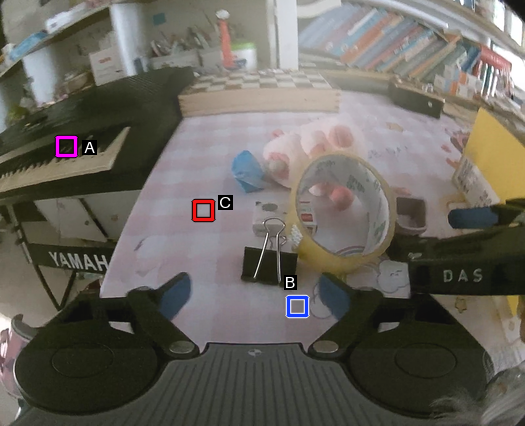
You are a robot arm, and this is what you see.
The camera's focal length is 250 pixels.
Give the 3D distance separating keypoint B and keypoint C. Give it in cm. 13.5 centimeters
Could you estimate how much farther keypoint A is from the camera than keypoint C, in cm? Keypoint A is farther by 12.9 centimeters.
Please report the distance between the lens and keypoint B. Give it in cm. It's 17.3 centimeters away.
